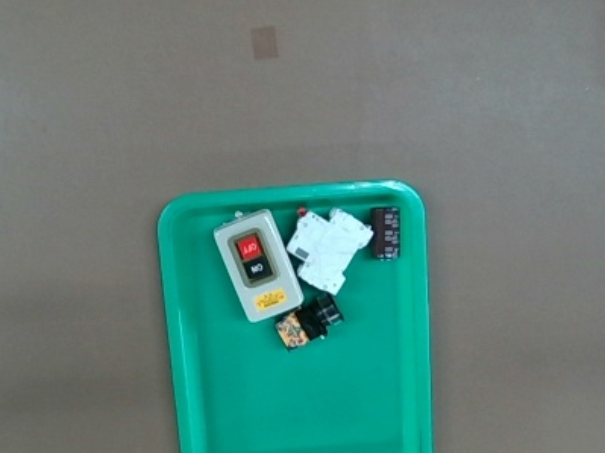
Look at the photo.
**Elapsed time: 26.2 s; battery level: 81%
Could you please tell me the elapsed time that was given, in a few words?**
26.2 s

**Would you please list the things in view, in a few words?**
Tray, on/off switch box, white modular device, black-and-orange part, dark cylindrical component, brown patch

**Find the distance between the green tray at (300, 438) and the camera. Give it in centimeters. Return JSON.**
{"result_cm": 62.8}

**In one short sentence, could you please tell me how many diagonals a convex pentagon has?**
A convex pentagon has five diagonals.

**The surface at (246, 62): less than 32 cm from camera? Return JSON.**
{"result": false}

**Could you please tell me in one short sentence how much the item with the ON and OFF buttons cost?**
I'm sorry, but I can't tell its price from the photo.

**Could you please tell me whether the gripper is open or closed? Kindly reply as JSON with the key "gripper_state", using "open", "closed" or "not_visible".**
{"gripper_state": "not_visible"}

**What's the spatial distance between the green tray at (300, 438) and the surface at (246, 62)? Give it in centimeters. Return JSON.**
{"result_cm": 39.9}

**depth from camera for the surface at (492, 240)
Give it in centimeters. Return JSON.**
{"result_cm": 62.4}

